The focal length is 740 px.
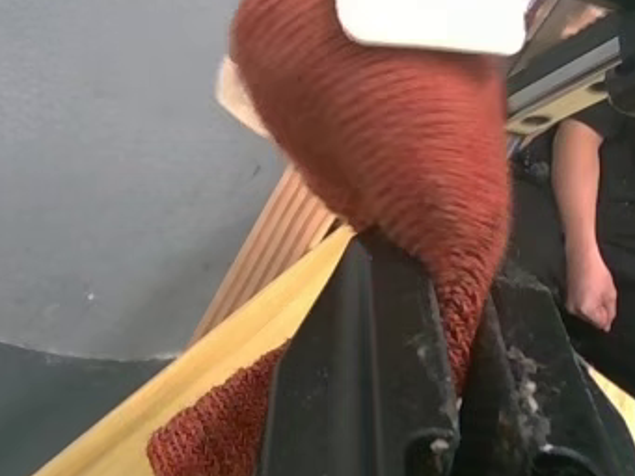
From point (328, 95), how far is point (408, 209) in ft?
0.046

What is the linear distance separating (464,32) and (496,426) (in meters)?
0.039

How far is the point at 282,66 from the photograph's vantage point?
7.7 cm

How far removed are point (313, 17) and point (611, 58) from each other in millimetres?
71

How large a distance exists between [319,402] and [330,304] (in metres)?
0.013

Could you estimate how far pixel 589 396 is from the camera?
6.5cm

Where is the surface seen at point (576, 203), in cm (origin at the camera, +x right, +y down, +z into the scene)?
(37.3, -4.9, 104.3)

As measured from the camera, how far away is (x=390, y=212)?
0.244ft

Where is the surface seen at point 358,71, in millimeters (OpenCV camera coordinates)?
(4, -17, 73)

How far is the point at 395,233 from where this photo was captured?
2.94 inches

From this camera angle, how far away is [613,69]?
0.406 feet

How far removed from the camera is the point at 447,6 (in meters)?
0.075

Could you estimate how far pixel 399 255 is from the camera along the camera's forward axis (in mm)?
76

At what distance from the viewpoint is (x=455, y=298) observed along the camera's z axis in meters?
0.072

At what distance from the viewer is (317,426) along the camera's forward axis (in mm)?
61

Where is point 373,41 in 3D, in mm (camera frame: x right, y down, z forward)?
(6, -19, 72)

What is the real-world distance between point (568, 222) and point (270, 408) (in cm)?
105.2
